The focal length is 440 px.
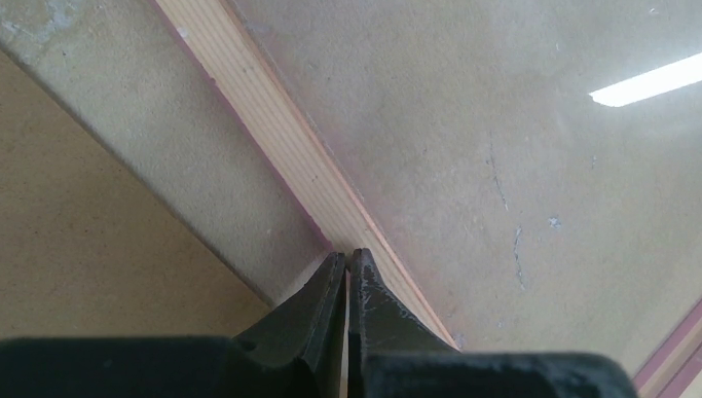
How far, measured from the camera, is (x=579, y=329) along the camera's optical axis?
8.56 inches

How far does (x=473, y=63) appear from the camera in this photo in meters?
0.180

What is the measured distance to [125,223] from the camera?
14.1 cm

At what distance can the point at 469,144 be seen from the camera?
18.3 centimetres

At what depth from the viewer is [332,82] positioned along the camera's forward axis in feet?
0.529

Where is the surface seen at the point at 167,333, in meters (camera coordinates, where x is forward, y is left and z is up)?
(0.149, 0.060, -0.044)

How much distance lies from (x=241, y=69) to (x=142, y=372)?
11.3 cm

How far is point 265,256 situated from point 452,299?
0.273 ft

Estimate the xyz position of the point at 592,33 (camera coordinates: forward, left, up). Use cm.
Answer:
(19.9, -11.4, 7.8)

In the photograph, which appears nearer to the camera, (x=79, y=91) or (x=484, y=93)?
(x=79, y=91)

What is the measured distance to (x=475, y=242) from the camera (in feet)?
0.624

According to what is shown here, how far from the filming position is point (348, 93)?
164mm

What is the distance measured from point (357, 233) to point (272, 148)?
0.040 m

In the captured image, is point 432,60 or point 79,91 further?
point 432,60

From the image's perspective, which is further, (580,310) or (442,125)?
(580,310)

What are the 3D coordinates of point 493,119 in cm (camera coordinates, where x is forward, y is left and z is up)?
(18.6, -6.2, 3.4)

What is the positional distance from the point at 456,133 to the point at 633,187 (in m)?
0.111

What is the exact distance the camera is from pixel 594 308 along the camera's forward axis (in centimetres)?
22.0

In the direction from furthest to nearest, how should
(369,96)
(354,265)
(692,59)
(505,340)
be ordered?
(692,59)
(505,340)
(369,96)
(354,265)

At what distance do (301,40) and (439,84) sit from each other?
0.058m

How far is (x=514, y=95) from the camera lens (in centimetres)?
18.8

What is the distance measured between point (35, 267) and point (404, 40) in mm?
144

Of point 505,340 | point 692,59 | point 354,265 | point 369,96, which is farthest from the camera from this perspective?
point 692,59
